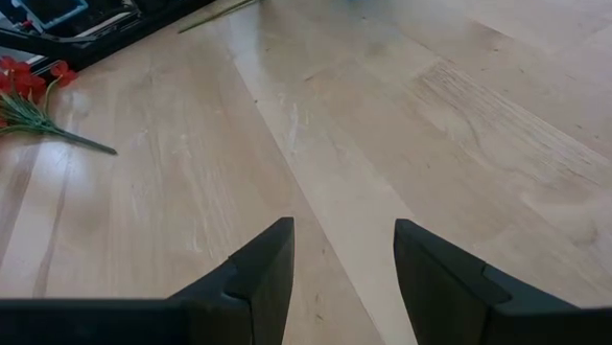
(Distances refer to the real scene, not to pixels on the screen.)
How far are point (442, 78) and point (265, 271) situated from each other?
21.8cm

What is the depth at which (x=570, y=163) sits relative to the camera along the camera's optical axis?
6.60 inches

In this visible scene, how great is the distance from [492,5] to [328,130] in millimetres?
179

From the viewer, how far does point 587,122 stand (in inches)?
7.05

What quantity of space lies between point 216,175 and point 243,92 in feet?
0.320

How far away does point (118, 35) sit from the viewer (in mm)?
494

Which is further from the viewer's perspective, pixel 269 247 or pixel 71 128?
pixel 71 128

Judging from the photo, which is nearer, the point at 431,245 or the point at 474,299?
the point at 474,299

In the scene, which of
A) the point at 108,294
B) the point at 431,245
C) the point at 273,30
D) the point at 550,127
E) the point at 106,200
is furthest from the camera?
the point at 273,30

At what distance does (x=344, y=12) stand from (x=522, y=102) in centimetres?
21.6

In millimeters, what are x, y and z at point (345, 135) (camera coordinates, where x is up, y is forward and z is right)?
(26, 235, 27)

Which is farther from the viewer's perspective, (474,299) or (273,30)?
(273,30)

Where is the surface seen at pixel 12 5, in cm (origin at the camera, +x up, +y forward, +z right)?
(102.6, 211.5, -181.1)

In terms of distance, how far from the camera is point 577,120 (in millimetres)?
182

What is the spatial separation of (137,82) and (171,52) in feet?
0.192

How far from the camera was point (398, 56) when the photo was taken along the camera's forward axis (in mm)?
272

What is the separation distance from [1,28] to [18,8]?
232.6cm

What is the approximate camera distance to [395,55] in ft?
0.900

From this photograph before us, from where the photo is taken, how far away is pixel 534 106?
0.198m

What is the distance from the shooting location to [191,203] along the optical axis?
0.792 feet

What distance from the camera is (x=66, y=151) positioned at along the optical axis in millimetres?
353

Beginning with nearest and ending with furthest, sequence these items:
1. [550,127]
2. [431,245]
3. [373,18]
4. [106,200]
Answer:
[431,245] → [550,127] → [106,200] → [373,18]

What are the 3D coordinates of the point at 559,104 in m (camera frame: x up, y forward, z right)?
(0.040, 0.192, 0.149)
